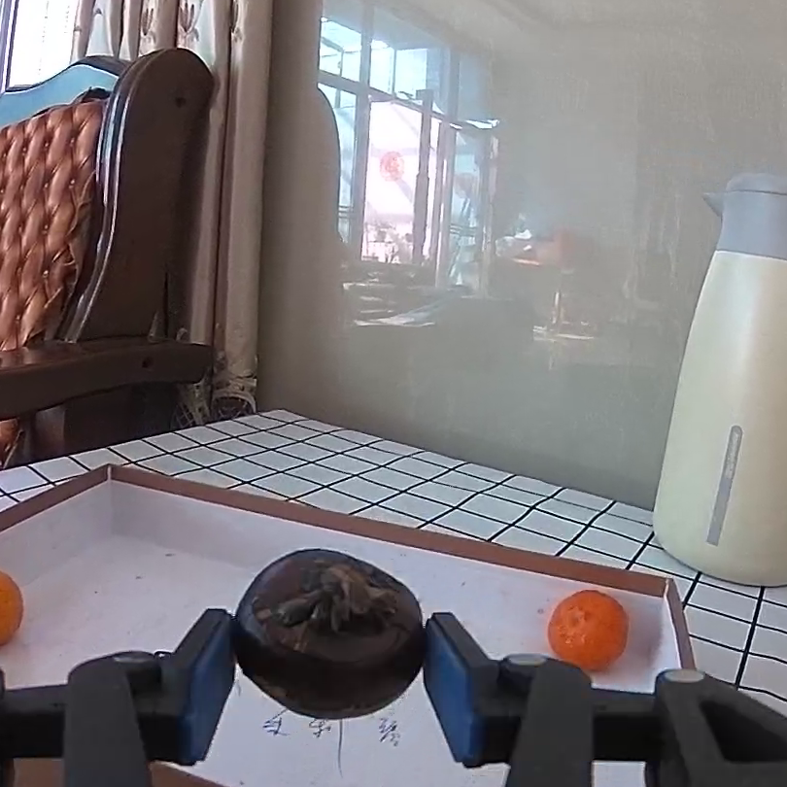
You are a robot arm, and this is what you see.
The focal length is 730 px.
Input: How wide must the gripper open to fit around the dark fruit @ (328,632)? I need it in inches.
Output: 1.5 in.
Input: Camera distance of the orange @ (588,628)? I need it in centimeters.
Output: 31.6 cm.
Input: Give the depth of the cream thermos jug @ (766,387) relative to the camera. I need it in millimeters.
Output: 396 mm.
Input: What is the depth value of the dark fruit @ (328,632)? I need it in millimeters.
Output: 134 mm.
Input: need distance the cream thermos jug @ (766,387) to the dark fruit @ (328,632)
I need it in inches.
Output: 15.2 in.
